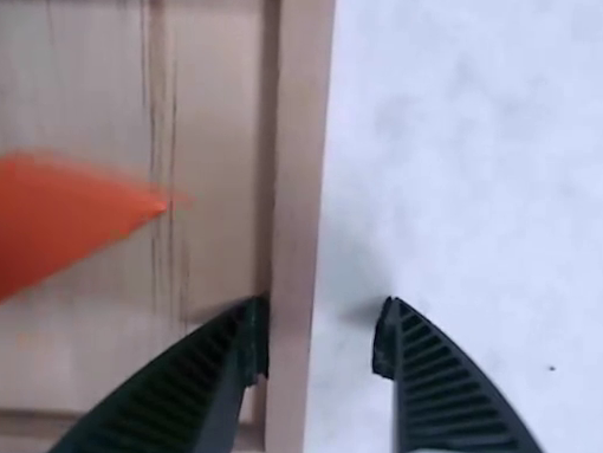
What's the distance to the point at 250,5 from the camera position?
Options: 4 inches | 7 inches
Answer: 4 inches
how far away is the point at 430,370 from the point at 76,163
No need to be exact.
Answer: 3 inches.
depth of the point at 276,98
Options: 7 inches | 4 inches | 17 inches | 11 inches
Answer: 4 inches
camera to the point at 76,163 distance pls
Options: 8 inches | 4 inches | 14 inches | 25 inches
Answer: 4 inches
